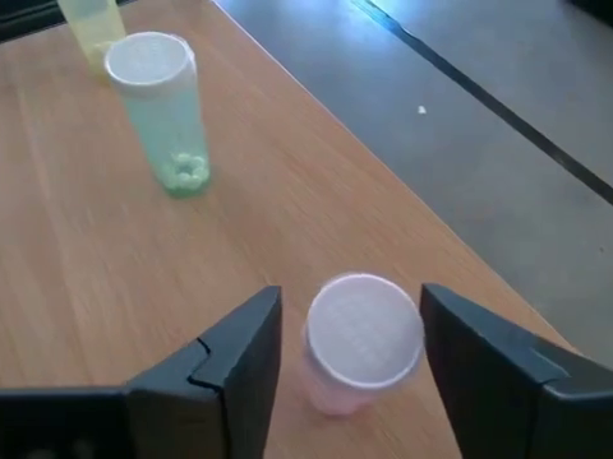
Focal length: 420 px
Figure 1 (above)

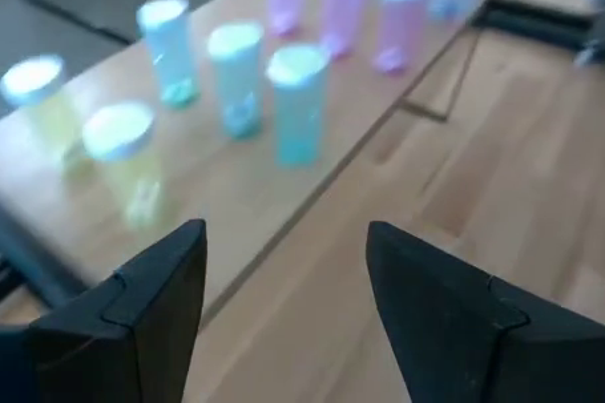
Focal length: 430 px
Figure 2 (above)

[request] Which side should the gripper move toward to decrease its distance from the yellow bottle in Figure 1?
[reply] Left.
